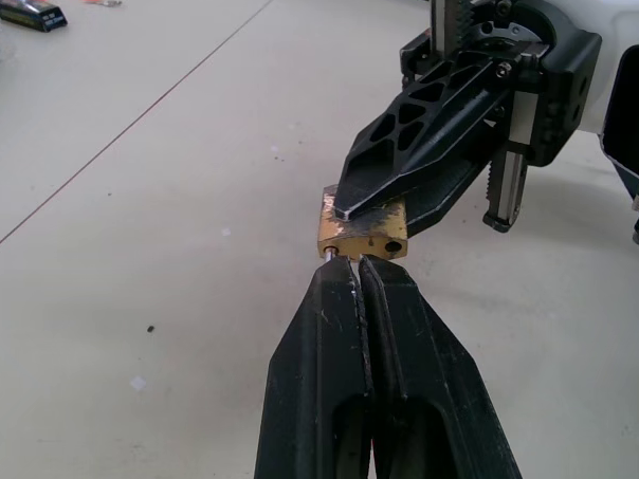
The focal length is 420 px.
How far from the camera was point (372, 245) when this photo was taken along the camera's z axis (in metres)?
0.11

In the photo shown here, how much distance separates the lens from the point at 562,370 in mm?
203

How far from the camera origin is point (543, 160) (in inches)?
5.44

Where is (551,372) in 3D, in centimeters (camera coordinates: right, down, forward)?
(11.2, 6.4, 20.1)

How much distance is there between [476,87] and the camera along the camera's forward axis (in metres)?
0.13

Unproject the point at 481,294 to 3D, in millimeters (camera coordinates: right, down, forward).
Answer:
(88, 30, 227)

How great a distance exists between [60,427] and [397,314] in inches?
5.53

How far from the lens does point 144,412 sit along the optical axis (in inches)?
6.09

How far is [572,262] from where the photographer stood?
10.20 inches

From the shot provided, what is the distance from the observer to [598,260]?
0.26 meters

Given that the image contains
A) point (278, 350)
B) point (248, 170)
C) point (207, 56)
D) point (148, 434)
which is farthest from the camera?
point (207, 56)

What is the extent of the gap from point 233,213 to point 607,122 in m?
0.18

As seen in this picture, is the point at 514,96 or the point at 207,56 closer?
the point at 514,96

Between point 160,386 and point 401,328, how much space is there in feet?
0.43

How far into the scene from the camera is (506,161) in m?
0.15

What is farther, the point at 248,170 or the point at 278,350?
the point at 248,170

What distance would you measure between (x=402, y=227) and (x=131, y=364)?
0.407 ft

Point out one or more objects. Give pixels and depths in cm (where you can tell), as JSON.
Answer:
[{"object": "brass padlock", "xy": [359, 231], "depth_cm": 11.3}, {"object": "key", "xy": [329, 255]}]
